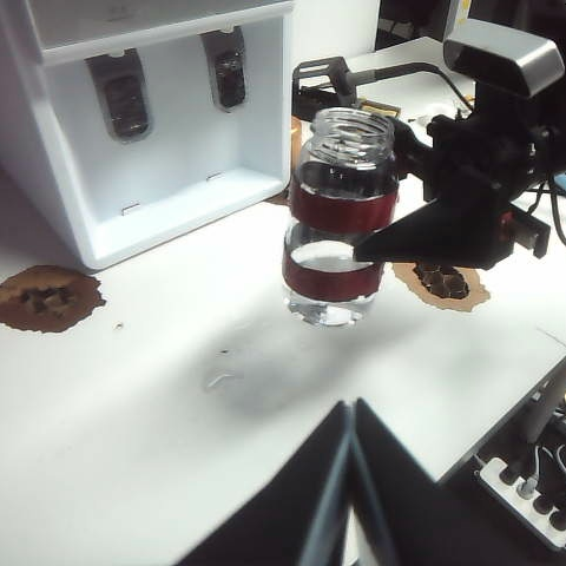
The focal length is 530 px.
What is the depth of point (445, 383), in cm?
48.3
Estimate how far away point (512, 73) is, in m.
0.28
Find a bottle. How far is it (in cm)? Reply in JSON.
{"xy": [336, 217], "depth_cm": 28.5}
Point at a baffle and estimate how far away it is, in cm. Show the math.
Location: (229, 73)
Edge pixels: (209, 74), (243, 67)
Size in pixels = √((243 - 209)² + (74 - 67)²) = 35 px
True size ≈ 3.5 cm
Distance from the camera = focal length × true size / size in pixels = 530 × 3.5 / 35 = 53.0 cm
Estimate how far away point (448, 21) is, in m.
1.38
